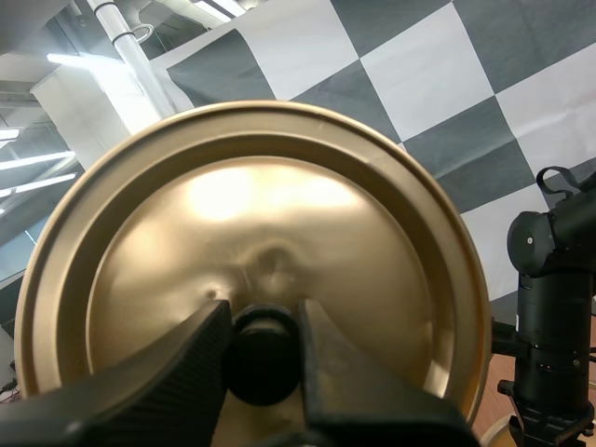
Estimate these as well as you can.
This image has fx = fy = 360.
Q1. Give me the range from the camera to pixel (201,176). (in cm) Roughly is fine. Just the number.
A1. 15

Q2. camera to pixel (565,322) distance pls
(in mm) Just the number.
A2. 309

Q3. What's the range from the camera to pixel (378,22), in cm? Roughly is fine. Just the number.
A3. 58

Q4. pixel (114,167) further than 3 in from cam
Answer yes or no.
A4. Yes

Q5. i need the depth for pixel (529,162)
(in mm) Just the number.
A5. 572

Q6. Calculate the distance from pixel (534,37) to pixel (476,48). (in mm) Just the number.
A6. 78

